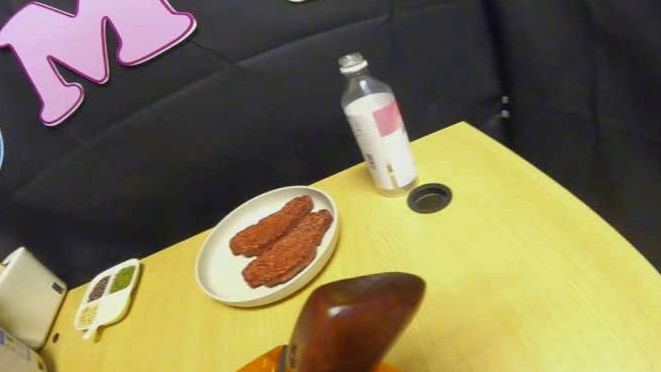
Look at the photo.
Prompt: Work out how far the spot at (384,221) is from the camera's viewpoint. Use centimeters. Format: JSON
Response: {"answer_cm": 36.0}

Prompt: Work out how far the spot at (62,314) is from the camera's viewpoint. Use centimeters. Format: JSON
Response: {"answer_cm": 44.2}

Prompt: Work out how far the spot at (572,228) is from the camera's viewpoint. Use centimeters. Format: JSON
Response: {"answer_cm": 23.7}

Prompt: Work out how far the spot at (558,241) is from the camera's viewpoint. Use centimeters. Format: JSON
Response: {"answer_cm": 23.5}

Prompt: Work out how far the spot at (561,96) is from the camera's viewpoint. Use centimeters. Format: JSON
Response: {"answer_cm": 52.5}

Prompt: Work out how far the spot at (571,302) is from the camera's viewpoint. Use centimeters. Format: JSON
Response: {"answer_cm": 18.3}

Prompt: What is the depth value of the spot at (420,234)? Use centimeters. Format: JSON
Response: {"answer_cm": 32.0}

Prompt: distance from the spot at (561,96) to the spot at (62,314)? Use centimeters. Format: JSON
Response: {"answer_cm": 118.8}

